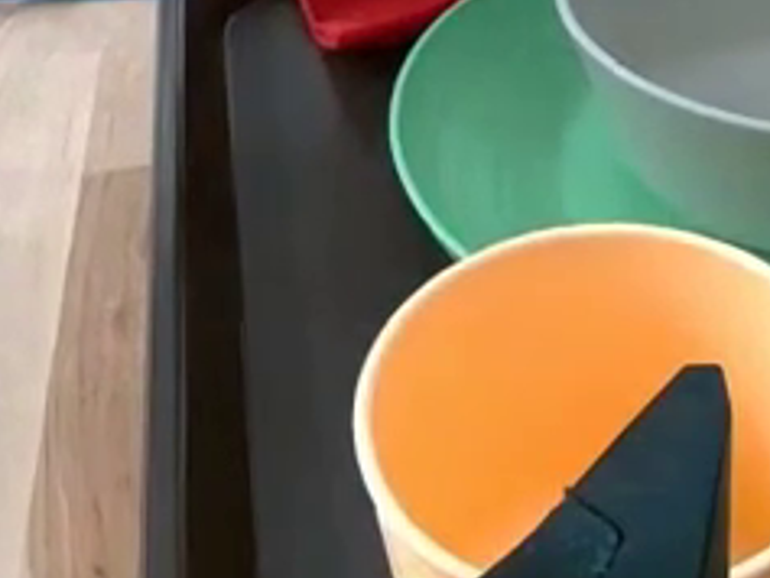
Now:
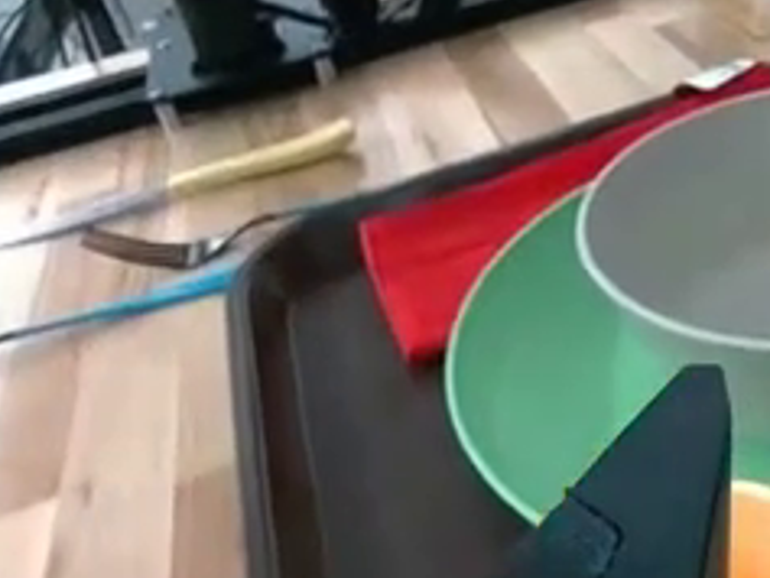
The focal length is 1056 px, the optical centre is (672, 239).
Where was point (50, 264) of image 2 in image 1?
out of view
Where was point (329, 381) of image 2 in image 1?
[262, 101]
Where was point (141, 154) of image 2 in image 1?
out of view
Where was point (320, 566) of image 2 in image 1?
[230, 278]
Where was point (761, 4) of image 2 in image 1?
out of view
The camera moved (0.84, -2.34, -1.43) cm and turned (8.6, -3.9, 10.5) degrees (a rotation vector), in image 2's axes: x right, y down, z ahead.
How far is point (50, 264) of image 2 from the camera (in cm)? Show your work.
Same point in image 1: out of view, so can't triangulate
Estimated depth ≈ 57.5 cm
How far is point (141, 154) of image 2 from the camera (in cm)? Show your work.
Same point in image 1: out of view, so can't triangulate
Estimated depth ≈ 68.8 cm
